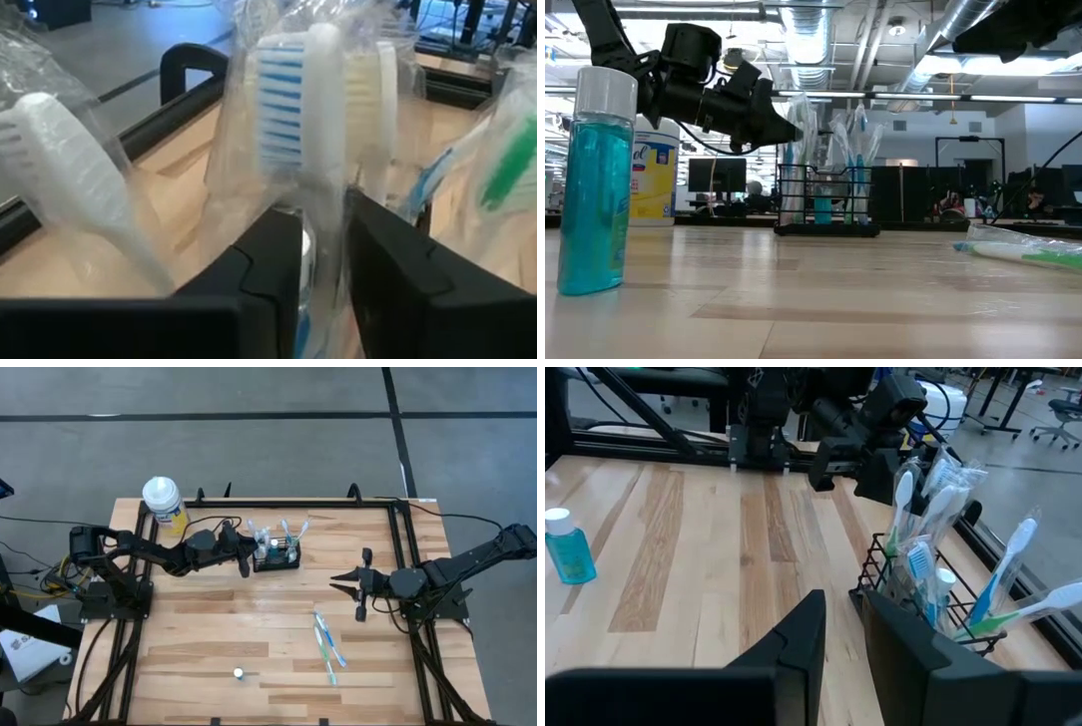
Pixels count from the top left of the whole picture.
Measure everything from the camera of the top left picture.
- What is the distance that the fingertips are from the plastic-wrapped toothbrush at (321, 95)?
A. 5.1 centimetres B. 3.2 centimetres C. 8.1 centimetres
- B
